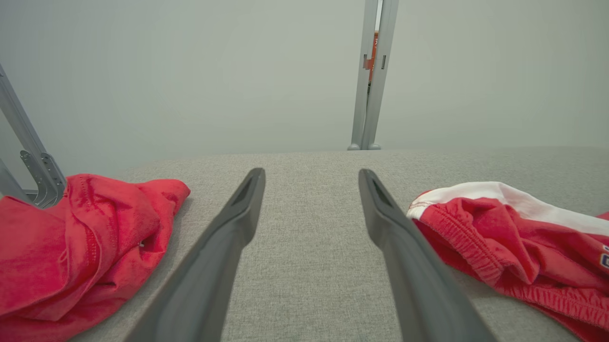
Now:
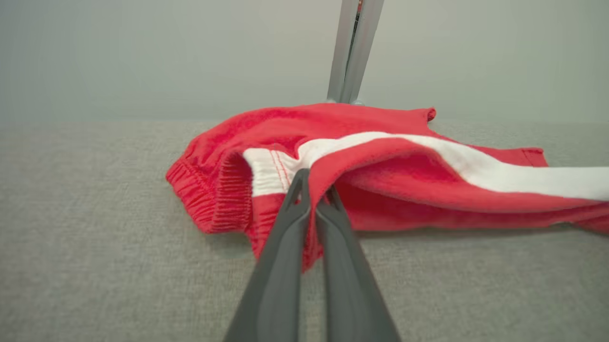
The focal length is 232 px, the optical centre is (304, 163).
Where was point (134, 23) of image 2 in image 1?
[225, 99]
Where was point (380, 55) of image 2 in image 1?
[388, 108]
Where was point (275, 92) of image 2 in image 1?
[313, 139]
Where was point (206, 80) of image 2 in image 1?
[266, 133]
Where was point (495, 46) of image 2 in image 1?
[477, 95]
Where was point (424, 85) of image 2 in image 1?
[426, 127]
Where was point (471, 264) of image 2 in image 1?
hidden
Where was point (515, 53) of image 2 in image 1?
[496, 98]
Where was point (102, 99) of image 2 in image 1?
[194, 148]
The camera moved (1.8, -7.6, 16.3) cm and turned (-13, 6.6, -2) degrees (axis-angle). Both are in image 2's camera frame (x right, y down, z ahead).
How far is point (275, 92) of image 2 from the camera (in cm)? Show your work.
Match in image 1: (313, 139)
Lens distortion: small
Without the rotation = (313, 139) rotated by (13, -6.6, 2) degrees = (288, 83)
Disparity in x = 288 - 275 = 13 px
Pixels from centre = 288 - 304 = -16 px
Depth = (focal length · move right - pixels from centre · move ahead) / disparity = (232 · 1.8 - (-16) · 16.3) / 13 = (417.6 - (-260.8)) / 13 = 678.4 / 13 = 52.2 cm
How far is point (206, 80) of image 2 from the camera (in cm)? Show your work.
Match in image 1: (266, 133)
Lens distortion: small
Without the rotation = (266, 133) rotated by (13, -6.6, 2) degrees = (237, 73)
Disparity in x = 237 - 206 = 31 px
Pixels from centre = 237 - 304 = -67 px
Depth = (focal length · move right - pixels from centre · move ahead) / disparity = (232 · 1.8 - (-67) · 16.3) / 31 = (417.6 - (-1092.1)) / 31 = 1509.7 / 31 = 48.7 cm
